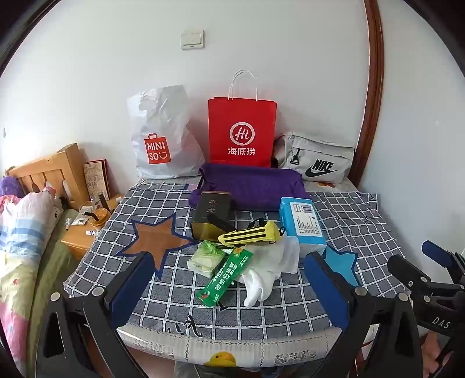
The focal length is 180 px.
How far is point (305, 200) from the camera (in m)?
0.448
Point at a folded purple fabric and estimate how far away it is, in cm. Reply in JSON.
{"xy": [250, 186], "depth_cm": 59.0}
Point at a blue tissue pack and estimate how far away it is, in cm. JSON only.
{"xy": [302, 224], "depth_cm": 37.9}
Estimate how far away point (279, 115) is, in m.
0.645
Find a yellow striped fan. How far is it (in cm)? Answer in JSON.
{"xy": [250, 234], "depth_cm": 30.8}
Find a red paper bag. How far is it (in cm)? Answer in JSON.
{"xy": [241, 131], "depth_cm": 57.2}
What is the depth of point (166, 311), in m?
0.265
